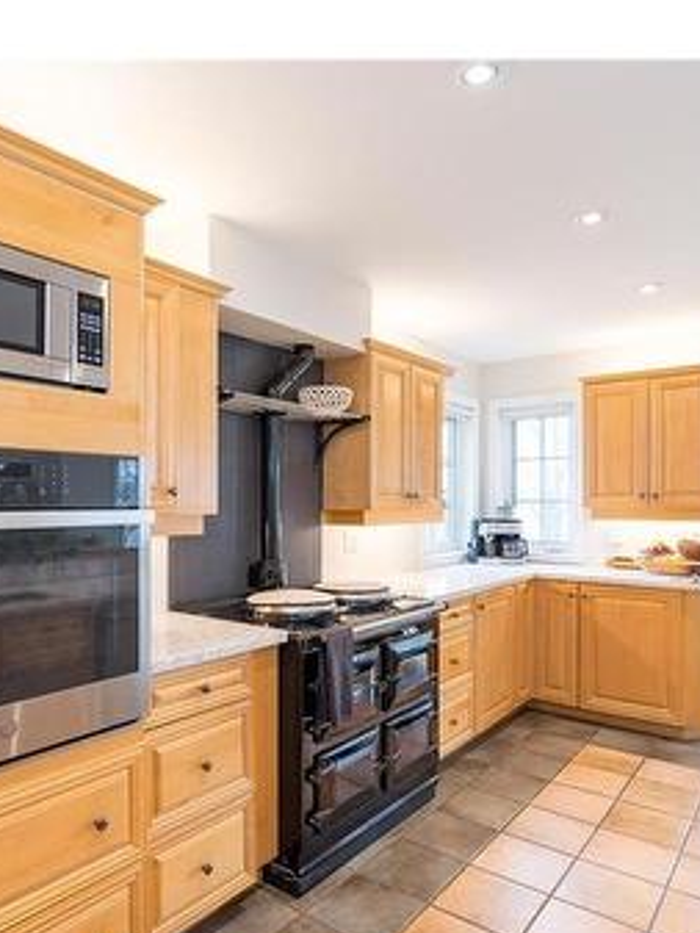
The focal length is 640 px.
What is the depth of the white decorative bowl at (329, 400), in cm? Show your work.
Edge pixels: (297, 399), (353, 401)
Physical size ≈ 27.5 cm
Apparent size = sqrt((353 - 297)^2 + (401 - 399)^2) = 56 px
Distance from the camera = focal length * physical size / apparent size = 640 * 27.5 / 56 = 314.3 cm
